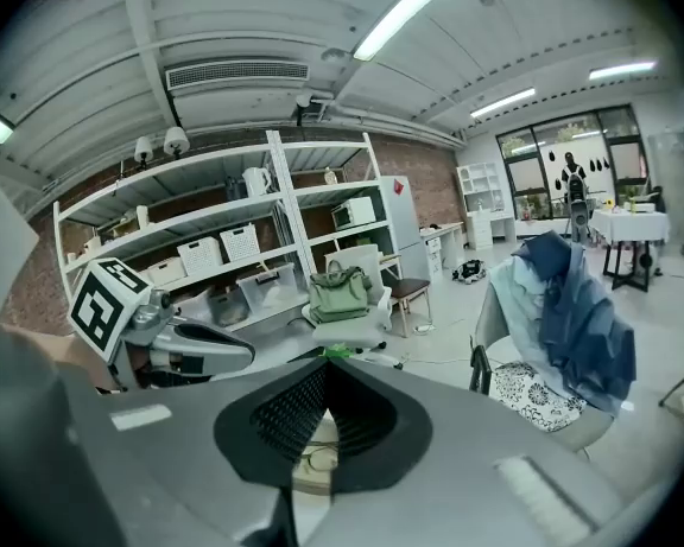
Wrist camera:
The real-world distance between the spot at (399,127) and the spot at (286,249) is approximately 2.70 m.
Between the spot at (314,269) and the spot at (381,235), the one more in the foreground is the spot at (314,269).
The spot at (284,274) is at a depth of 1.25 m.
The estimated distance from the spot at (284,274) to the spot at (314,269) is 0.26 m.
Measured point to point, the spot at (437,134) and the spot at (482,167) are 1.29 m apart.
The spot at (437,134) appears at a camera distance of 2.67 m.
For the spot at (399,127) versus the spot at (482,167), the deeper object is the spot at (482,167).
